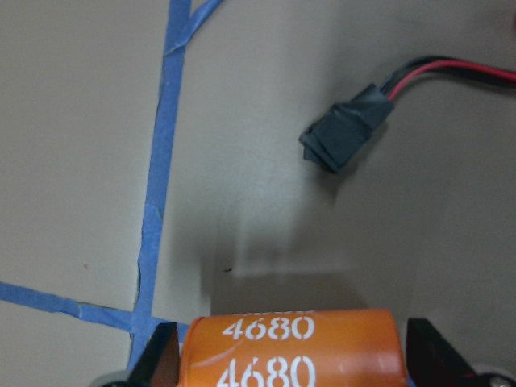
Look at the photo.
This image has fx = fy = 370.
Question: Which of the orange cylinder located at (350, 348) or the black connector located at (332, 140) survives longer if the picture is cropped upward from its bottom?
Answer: the black connector

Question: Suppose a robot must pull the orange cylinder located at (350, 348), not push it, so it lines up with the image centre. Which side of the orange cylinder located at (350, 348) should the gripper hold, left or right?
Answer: left

